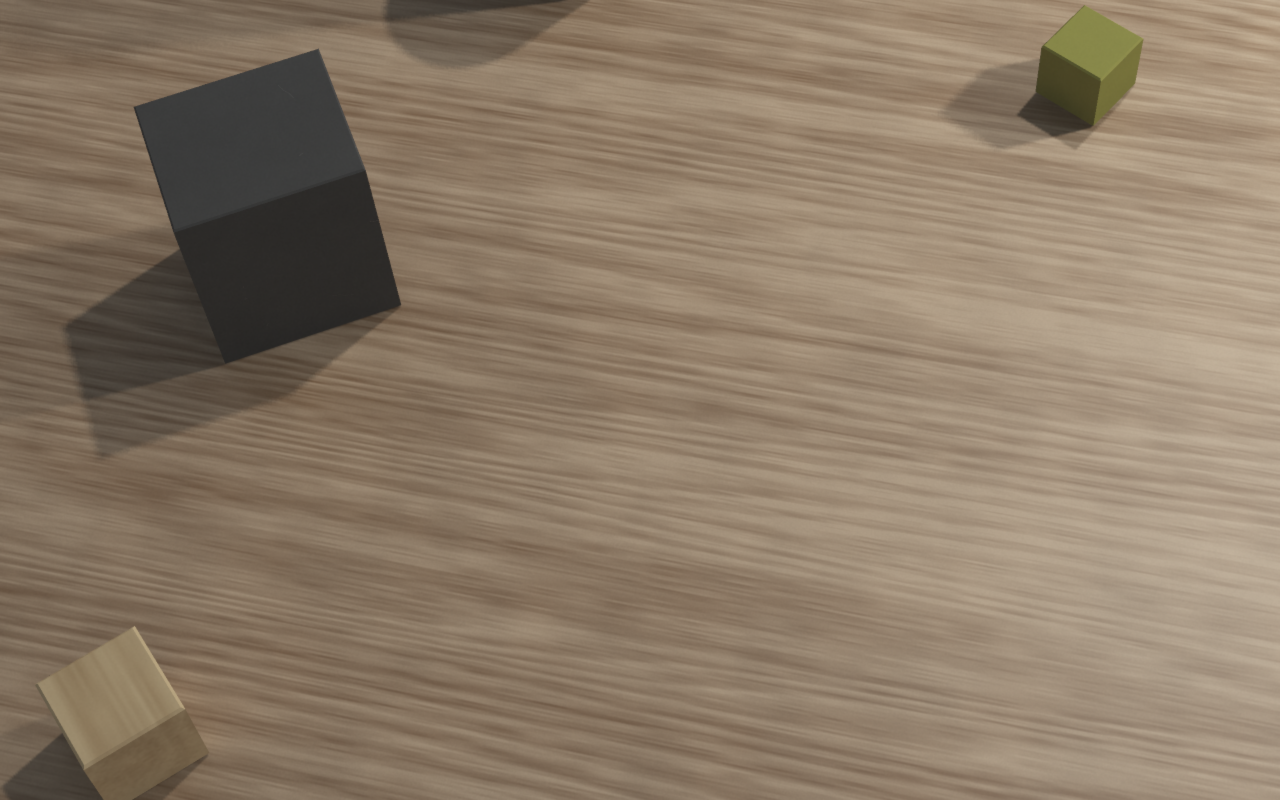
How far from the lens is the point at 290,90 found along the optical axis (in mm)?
933

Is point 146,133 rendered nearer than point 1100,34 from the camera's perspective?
Yes

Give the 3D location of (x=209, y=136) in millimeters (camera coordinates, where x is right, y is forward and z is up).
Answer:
(-178, 922, 109)

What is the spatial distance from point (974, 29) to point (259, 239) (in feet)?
1.179

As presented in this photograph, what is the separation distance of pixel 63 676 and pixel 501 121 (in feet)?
1.116

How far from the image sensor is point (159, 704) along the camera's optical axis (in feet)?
2.767

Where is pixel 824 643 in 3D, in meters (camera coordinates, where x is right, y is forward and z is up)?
(0.073, 0.887, -0.097)

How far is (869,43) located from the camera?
105.4cm

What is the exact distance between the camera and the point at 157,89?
1066 mm

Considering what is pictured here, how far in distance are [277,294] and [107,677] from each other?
0.615 ft

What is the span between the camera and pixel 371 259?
3.134 feet

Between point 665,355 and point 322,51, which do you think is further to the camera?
point 322,51

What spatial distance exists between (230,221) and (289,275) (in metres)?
0.048

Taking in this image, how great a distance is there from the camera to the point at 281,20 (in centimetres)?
108.5

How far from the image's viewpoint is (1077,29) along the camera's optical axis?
1.008 m

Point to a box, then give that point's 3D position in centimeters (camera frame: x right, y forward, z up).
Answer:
[269,204], at (-15.0, 90.4, 7.9)

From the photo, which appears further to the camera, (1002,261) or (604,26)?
(604,26)

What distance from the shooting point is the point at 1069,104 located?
102.0cm
